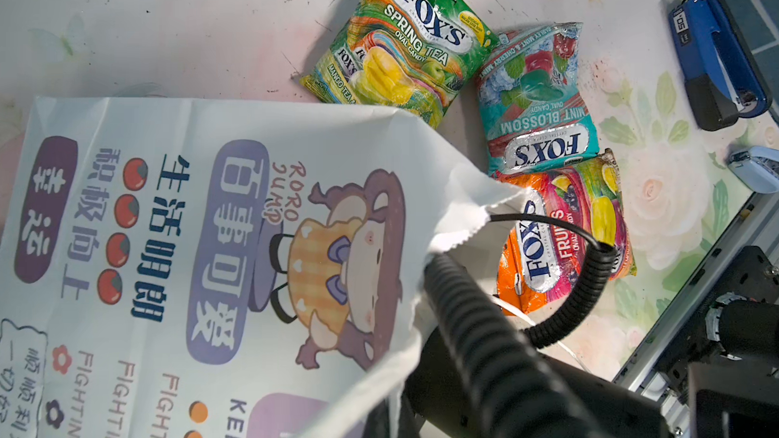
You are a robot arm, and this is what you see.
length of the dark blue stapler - 14.3 cm.
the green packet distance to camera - 29.1 cm.
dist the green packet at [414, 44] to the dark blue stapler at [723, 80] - 37.8 cm.
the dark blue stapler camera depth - 37.7 cm.
